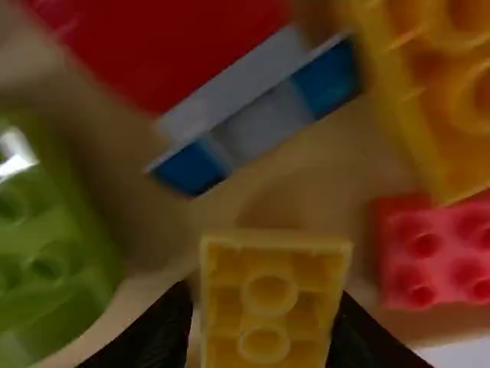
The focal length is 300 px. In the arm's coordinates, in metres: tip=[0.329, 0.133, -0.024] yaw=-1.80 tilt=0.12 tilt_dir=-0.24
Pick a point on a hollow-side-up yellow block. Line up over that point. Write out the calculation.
Hollow-side-up yellow block: at (426, 47)
Where the gripper would land: (253, 295)
Error right in the picture ≈ 0.030 m
Error up in the picture ≈ 0.070 m
Picture right, in the arm's axes = (cos(yaw), sin(yaw)) = (cos(-1.80), sin(-1.80)) = (-0.227, -0.974)
Picture up, in the arm's axes = (-sin(yaw), cos(yaw)) = (0.974, -0.227)
Move = error right · picture right + error up · picture up = 0.030 · (-0.227, -0.974) + 0.070 · (0.974, -0.227) = (0.061, -0.045) m
Goal = tip + move = (0.329, 0.133) + (0.061, -0.045) = (0.390, 0.088) m
Distance to move = √(0.061² + (-0.045)²) = 0.076 m
Lined up already (within 0.02 m)? 0.076 ≥ 0.02, so no
